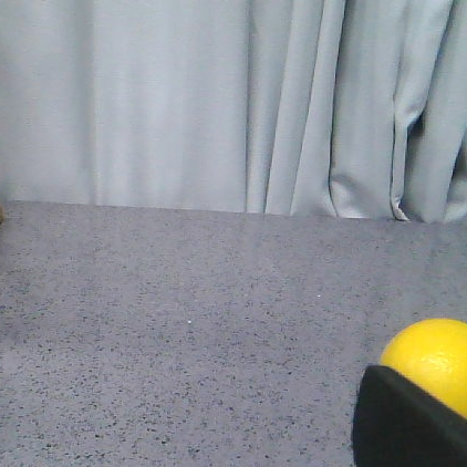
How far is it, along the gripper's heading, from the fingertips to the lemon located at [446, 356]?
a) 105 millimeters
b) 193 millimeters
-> b)
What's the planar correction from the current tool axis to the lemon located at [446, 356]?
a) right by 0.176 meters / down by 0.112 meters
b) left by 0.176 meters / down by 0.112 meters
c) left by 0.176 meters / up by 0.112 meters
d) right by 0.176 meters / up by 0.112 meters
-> a)
